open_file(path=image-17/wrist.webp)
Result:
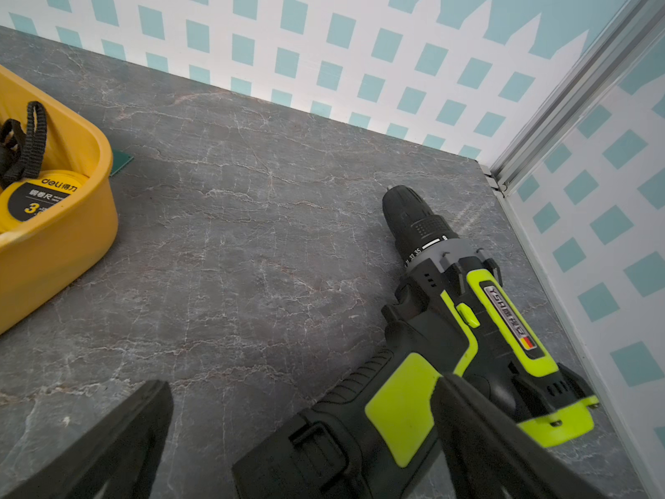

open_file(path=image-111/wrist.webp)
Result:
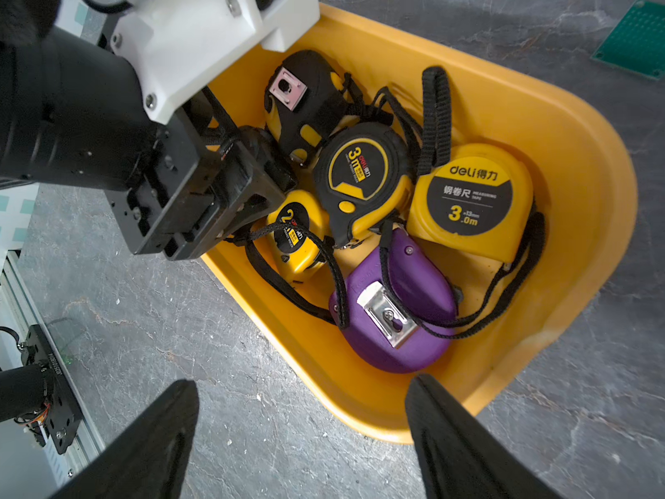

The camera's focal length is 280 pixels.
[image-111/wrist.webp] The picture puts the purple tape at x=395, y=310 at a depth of 16.6 cm.
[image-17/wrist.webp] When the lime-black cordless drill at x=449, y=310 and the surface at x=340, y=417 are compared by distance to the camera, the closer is the surface at x=340, y=417.
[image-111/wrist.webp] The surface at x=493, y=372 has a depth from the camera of 12.4 cm.
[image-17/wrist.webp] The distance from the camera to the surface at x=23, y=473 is 11.2 cm.
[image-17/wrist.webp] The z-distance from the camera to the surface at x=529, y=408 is 16.8 cm.
